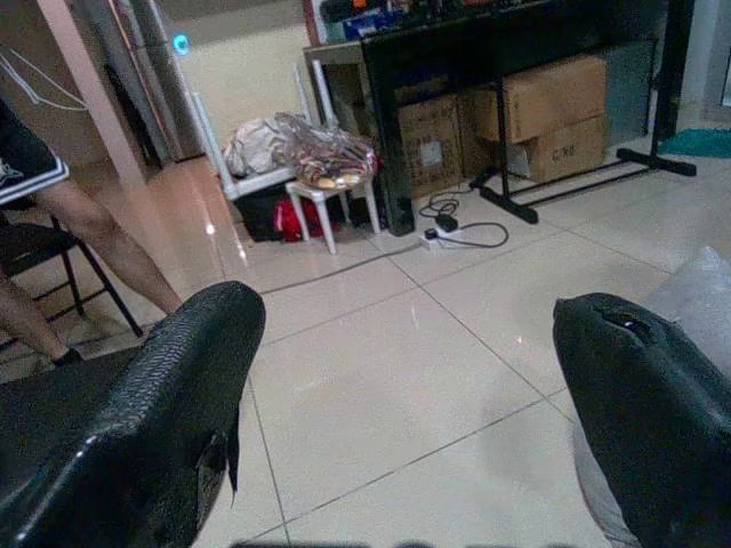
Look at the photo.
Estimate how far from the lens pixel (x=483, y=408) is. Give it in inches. 37.3
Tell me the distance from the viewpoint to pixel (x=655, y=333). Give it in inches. 2.9
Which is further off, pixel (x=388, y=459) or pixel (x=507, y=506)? pixel (x=388, y=459)
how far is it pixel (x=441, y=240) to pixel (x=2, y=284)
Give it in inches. 48.0
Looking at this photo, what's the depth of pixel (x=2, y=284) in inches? 43.7
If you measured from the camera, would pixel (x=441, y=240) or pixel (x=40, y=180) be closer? pixel (x=40, y=180)
